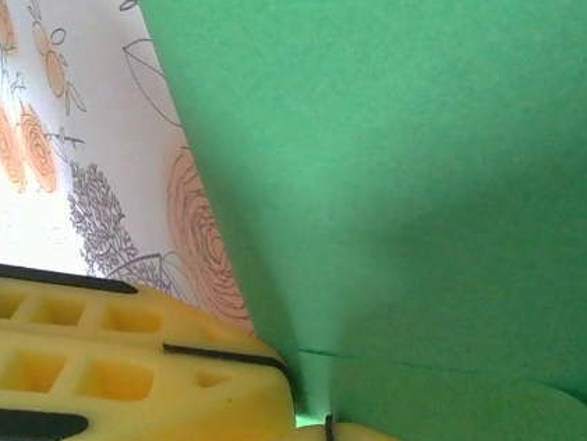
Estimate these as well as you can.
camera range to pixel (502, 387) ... 6.3 cm
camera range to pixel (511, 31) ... 5.1 cm
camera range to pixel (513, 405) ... 6.2 cm
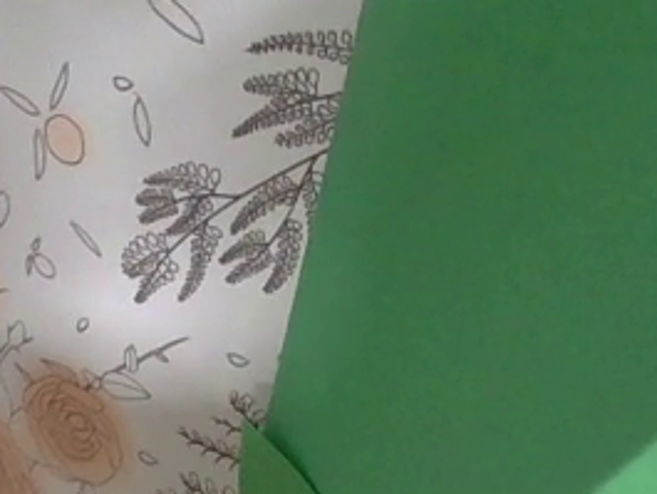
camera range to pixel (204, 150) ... 15.3 cm
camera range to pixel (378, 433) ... 14.7 cm
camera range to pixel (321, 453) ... 15.7 cm
